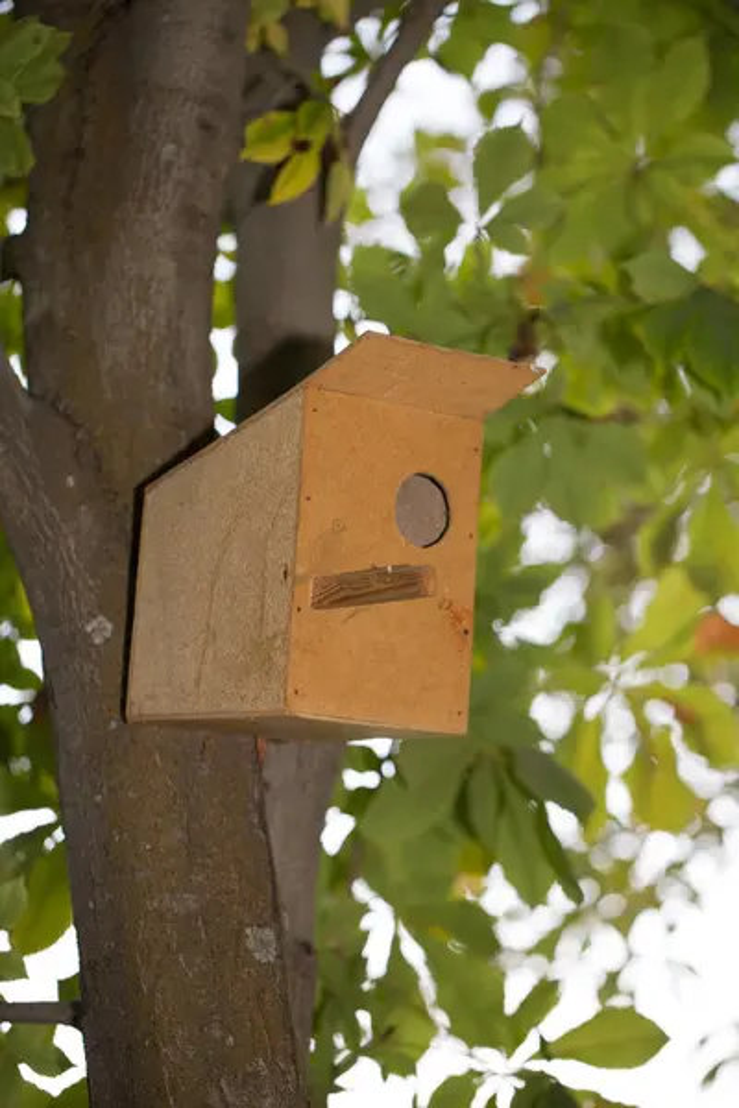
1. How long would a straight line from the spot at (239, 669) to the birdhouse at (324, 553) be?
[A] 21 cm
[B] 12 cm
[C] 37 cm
B
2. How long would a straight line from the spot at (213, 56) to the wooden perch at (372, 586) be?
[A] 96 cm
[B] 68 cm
B
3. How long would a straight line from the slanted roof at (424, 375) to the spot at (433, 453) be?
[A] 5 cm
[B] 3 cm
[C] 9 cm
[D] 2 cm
C
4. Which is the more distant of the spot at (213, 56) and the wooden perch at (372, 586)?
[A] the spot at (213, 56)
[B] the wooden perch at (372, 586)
A
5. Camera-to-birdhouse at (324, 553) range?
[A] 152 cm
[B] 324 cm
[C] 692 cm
A
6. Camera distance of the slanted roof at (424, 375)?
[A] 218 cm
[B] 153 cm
B
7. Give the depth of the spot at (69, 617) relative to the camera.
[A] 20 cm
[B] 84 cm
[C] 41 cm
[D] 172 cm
D
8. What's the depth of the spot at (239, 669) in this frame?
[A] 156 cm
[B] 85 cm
A
